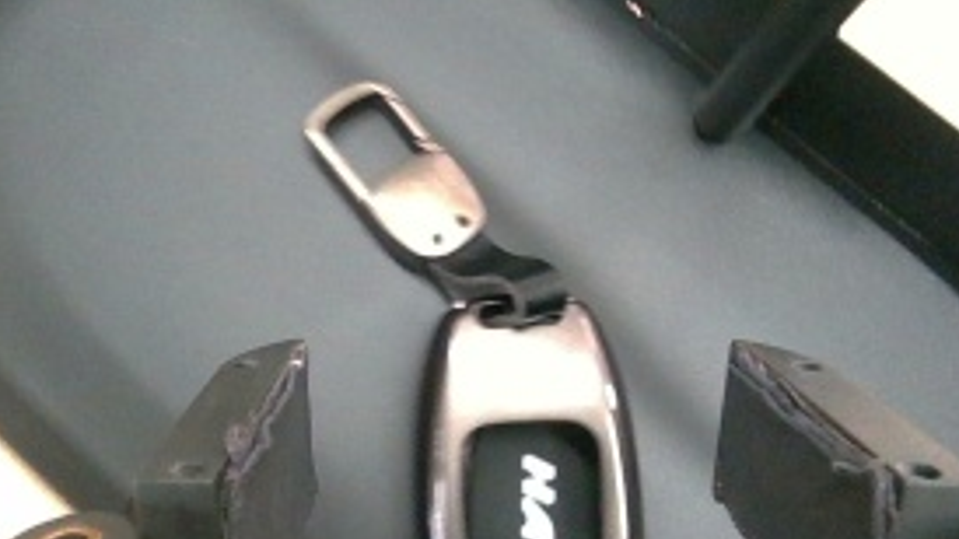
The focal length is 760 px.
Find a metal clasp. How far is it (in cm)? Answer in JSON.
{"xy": [421, 204], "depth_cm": 16.1}
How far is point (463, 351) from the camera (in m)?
0.150
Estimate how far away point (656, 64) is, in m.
0.171
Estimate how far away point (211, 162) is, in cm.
16.4
